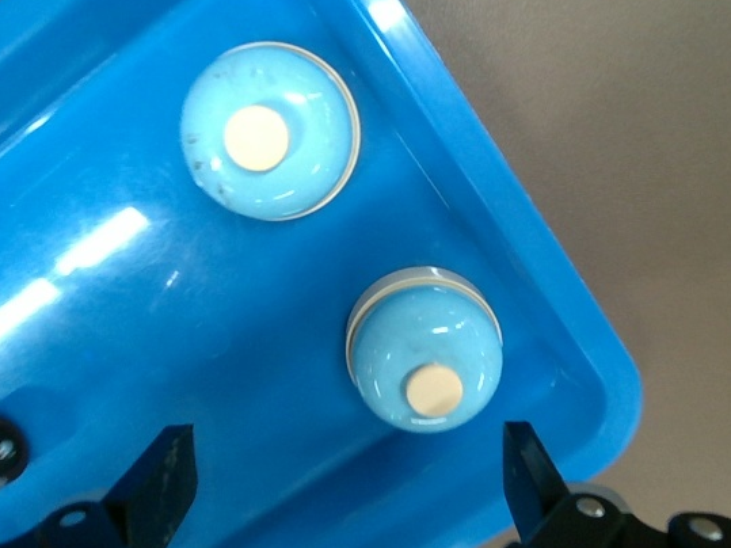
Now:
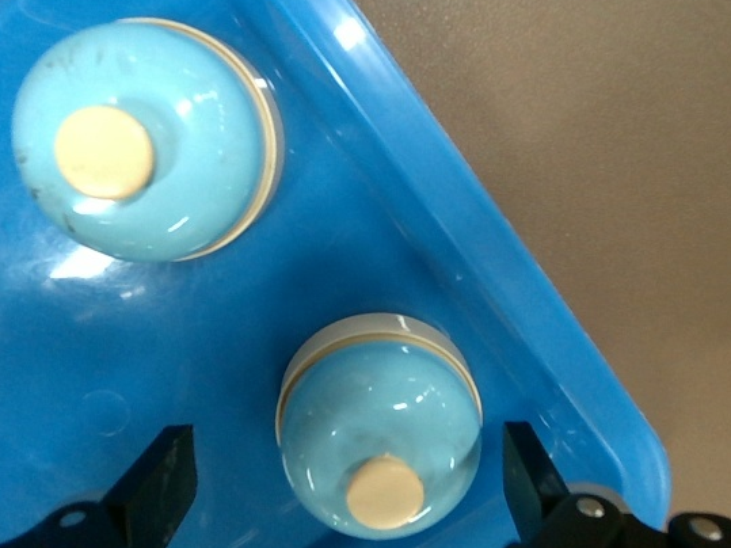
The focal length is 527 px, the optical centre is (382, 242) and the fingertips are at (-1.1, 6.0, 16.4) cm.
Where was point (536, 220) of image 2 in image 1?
[546, 199]
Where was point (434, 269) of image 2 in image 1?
[471, 233]
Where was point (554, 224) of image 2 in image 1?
[560, 203]
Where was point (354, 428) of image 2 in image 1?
[411, 345]
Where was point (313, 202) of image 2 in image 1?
[381, 180]
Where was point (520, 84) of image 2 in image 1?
[538, 96]
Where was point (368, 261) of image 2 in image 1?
[419, 226]
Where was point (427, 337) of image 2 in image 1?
[463, 284]
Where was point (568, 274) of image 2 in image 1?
[571, 242]
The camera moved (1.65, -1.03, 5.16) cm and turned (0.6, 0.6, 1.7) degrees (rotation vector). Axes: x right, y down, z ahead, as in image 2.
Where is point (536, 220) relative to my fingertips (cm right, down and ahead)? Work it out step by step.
In image 1: (546, 199)
Lens distortion: small
With the camera's turn undone = (546, 199) rotated by (-0.6, -0.6, -1.7) degrees = (539, 200)
Parallax in y = 200 - 220 = -20 px
Pixels from centre = 200 - 242 = -42 px
Depth = (focal length * move down - pixels from centre * move ahead) / parallax = (527 * (-1.03) - (-42) * 5.16) / (-20) = (-542.81 - (-216.72)) / (-20) = -326.09 / (-20) = 16.3 cm
Right of the camera = (x - centre x) * depth / focal length = (536 - 382) * 16.3 / 527 = 4.8 cm
Down from the camera = (y - centre y) * depth / focal length = (220 - 242) * 16.3 / 527 = -0.7 cm
From the fingertips = (right, down, depth) - fingertips = (4.8, -0.7, 16.3) - (-1.1, 6.0, 16.4) = (5.9, -6.7, -0.1) cm
If I closed now, would that point be between the fingertips? no
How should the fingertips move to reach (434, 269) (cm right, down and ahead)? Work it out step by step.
In image 1: (471, 233)
Lens distortion: small
With the camera's turn undone = (471, 233) rotated by (-0.6, -0.6, -1.7) degrees = (465, 236)
Parallax in y = 236 - 269 = -33 px
Pixels from centre = 236 - 242 = -6 px
Depth = (focal length * move down - pixels from centre * move ahead) / parallax = (527 * (-1.03) - (-6) * 5.16) / (-33) = (-542.81 - (-30.96)) / (-33) = -511.85 / (-33) = 15.5 cm
Right of the camera = (x - centre x) * depth / focal length = (434 - 382) * 15.5 / 527 = 1.5 cm
Down from the camera = (y - centre y) * depth / focal length = (269 - 242) * 15.5 / 527 = 0.8 cm
From the fingertips = (right, down, depth) - fingertips = (1.5, 0.8, 15.5) - (-1.1, 6.0, 16.4) = (2.6, -5.2, -0.9) cm
If I closed now, would that point be between the fingertips? no
